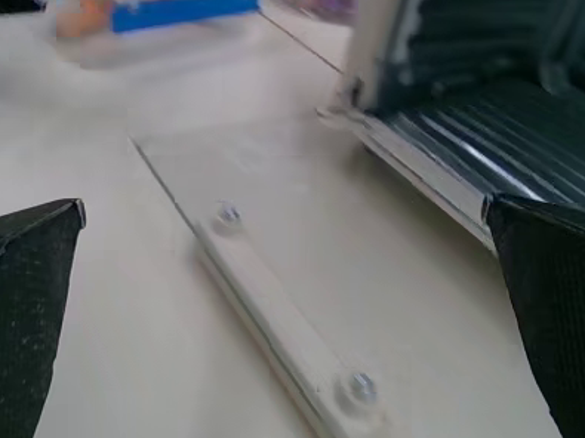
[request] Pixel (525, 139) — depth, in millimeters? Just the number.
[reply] 375
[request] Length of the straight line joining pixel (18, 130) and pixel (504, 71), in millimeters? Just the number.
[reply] 342
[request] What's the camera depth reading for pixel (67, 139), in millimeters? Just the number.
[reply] 347
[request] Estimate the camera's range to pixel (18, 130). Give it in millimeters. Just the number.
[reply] 346
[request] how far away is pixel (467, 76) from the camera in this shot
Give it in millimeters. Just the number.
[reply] 413
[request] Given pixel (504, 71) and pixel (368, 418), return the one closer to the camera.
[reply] pixel (368, 418)
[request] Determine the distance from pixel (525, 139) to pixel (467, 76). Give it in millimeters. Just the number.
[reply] 68
